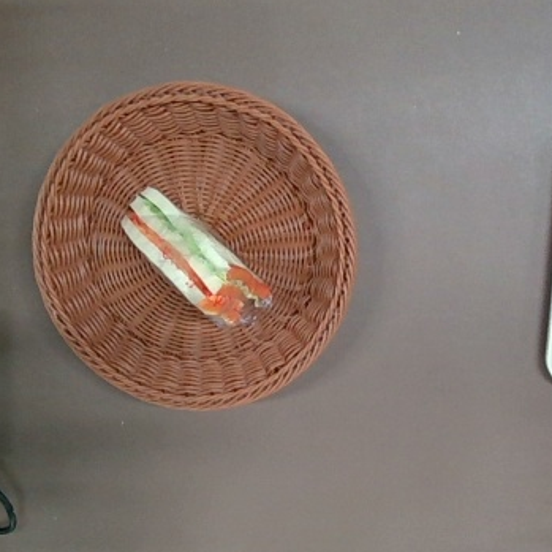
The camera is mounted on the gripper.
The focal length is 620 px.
[request] From the camera, how far is the round reddish-brown wicker basket seen at <94, 336>? Use a full sentence.
[reply] Measured from the camera, the round reddish-brown wicker basket seen at <94, 336> is 0.582 m away.
[request] Not the pixel distance, the real one: how far is the sandwich seen at <195, 258> from the round reddish-brown wicker basket seen at <94, 336>? Use a full sentence.
[reply] The real-world distance between the sandwich seen at <195, 258> and the round reddish-brown wicker basket seen at <94, 336> is approximately 0.151 m.
[request] Looking at the picture, what's the actual width of the round reddish-brown wicker basket seen at <94, 336>? Use a full sentence.
[reply] Side to side, the width of the round reddish-brown wicker basket seen at <94, 336> is about 0.291 m.
[request] At what distance from the camera does the sandwich seen at <195, 258> appear? Use a full sentence.
[reply] Seen from the camera, the sandwich seen at <195, 258> lies at a depth of 0.499 m.
